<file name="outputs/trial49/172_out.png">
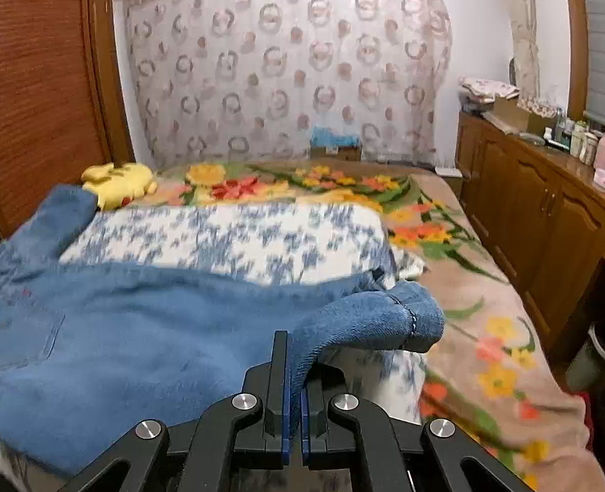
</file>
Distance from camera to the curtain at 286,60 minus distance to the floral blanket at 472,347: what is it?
approximately 128cm
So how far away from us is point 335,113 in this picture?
approximately 195cm
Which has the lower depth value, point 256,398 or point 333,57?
point 256,398
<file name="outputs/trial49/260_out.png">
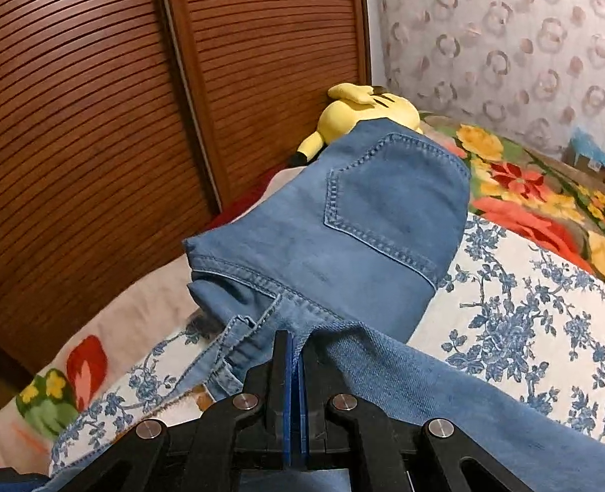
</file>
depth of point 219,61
approximately 58cm
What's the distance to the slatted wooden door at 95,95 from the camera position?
approximately 42cm
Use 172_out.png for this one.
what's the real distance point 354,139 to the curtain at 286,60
approximately 69cm
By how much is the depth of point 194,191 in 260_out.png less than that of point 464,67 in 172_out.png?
98cm
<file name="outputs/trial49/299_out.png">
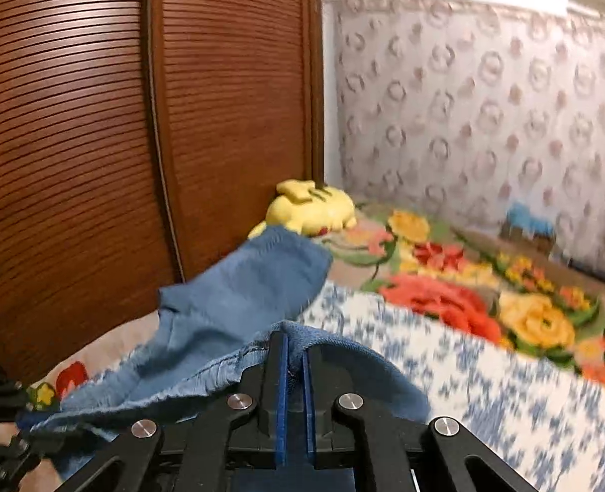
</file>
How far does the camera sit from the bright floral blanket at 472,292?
approximately 99cm
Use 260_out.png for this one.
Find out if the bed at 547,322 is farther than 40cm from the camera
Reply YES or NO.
NO
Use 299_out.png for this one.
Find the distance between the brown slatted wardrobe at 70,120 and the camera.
approximately 56cm
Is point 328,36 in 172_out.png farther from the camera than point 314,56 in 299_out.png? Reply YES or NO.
YES
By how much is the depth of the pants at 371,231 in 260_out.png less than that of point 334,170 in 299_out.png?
213cm
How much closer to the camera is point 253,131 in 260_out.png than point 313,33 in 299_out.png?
40cm
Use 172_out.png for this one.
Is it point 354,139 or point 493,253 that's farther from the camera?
point 354,139
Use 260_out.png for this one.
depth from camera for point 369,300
approximately 19cm
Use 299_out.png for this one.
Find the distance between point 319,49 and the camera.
approximately 123cm
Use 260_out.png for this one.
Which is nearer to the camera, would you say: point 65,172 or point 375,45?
point 65,172
